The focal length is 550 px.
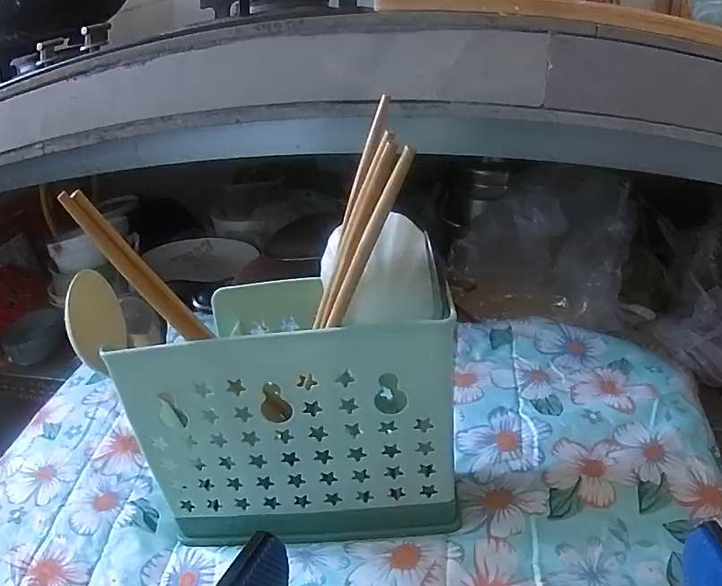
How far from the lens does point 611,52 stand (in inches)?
12.94

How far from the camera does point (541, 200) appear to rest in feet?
2.001

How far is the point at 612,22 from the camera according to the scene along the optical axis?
1.072 feet

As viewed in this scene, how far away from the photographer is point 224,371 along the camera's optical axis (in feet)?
0.862

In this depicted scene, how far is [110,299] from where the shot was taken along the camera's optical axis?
307 millimetres

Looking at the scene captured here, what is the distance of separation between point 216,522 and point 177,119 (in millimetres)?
312

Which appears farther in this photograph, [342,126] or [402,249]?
[342,126]

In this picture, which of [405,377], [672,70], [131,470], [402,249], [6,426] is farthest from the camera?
[6,426]

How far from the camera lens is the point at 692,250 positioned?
24.31 inches

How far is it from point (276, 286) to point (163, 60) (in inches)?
9.55

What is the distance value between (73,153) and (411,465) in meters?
0.457

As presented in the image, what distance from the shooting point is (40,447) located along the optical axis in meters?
0.391

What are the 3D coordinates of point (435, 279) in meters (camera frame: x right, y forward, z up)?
(0.036, 0.266, 0.007)

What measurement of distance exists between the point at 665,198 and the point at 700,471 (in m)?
0.489

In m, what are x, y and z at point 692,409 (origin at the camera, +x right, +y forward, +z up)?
(0.270, 0.386, -0.090)

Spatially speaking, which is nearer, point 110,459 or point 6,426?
point 110,459

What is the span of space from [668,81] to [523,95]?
0.340 ft

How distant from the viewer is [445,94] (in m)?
0.373

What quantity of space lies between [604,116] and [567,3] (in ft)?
0.302

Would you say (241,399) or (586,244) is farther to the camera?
(586,244)

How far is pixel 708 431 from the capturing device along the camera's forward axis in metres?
0.371

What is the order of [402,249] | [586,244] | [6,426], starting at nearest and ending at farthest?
[402,249] → [586,244] → [6,426]

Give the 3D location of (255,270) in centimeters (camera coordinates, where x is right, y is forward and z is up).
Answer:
(-14.0, 72.5, 3.2)
